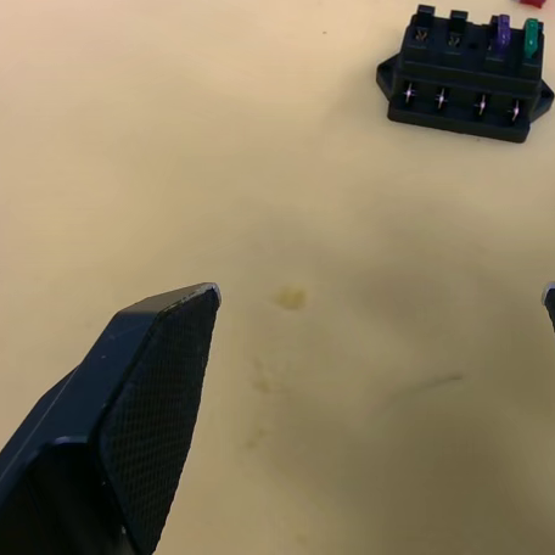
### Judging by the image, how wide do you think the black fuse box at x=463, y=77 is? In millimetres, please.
It measures about 47 millimetres.

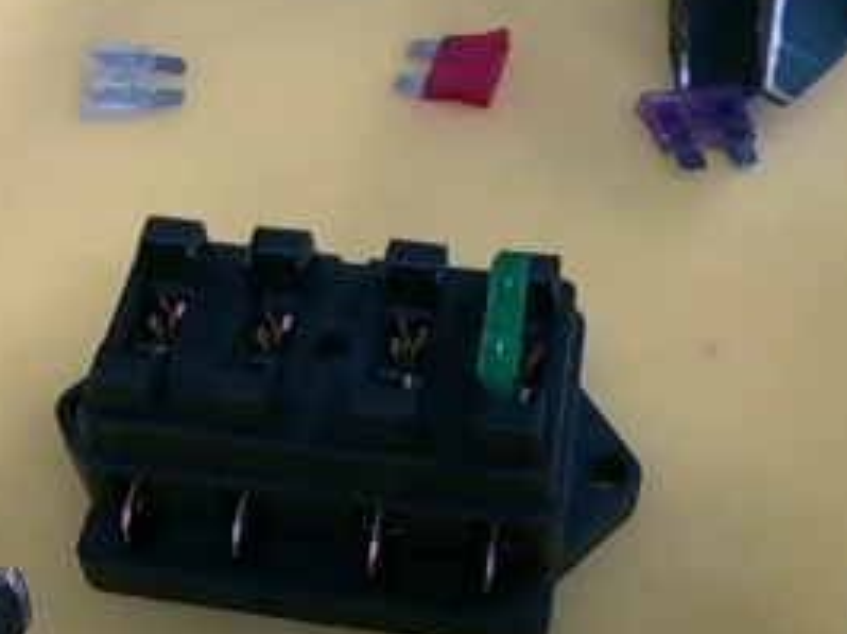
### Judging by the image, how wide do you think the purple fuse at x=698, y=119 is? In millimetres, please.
It measures about 17 millimetres.

